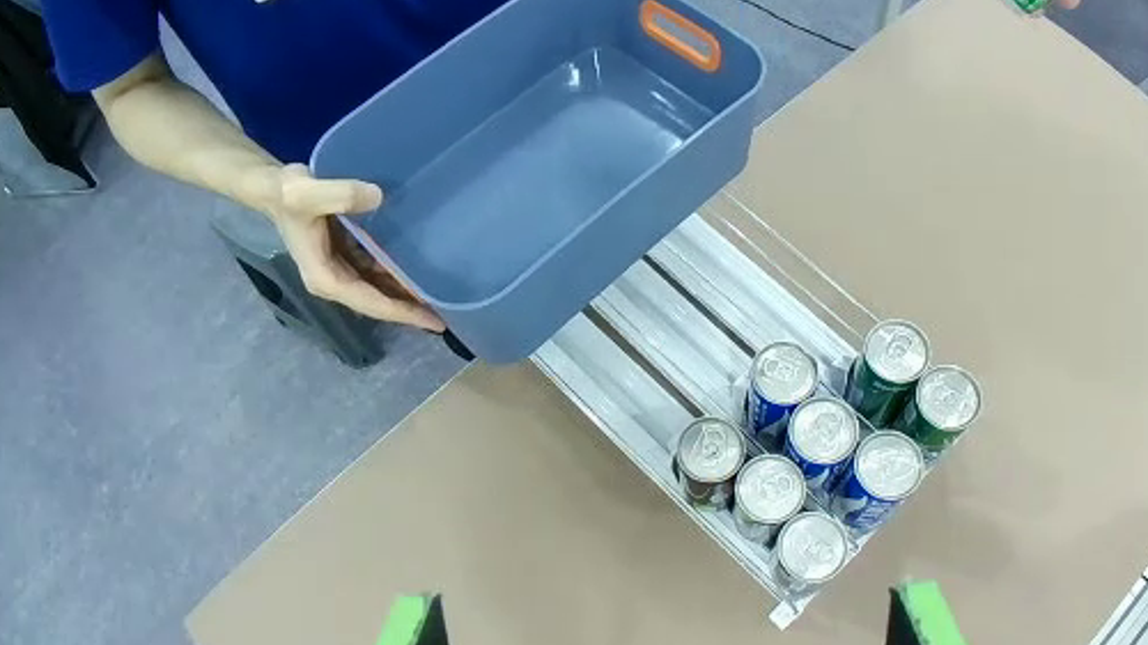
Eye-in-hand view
Along whichever side is longest, how long is the blue-grey bin?
Answer: 30.3 cm
